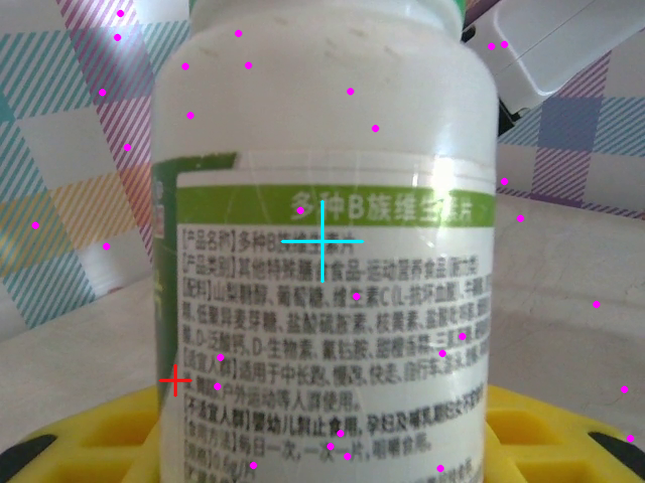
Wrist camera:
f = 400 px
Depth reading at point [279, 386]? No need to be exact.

46 millimeters.

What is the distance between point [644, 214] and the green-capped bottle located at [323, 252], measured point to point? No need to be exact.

788 millimeters.

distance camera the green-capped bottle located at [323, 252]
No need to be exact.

45 millimeters.

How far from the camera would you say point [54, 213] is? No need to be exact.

514 millimeters.

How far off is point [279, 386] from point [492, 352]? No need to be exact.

394 millimeters.

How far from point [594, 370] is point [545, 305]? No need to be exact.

98 millimeters.

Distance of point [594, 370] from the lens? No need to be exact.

351 millimeters.

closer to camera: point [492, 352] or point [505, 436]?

Point [505, 436].

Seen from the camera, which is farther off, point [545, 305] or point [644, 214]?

Point [644, 214].

